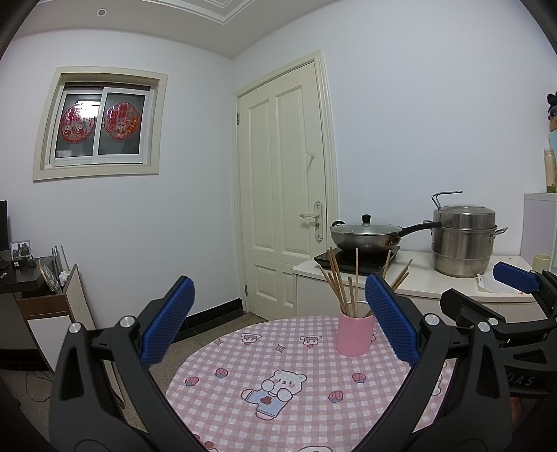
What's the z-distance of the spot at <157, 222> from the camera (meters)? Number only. 1.405
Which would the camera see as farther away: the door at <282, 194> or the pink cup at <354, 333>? door
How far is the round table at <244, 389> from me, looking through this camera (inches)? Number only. 11.7
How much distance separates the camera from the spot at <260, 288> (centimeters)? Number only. 175.6
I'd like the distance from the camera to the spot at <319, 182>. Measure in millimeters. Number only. 1296
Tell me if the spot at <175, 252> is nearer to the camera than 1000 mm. No
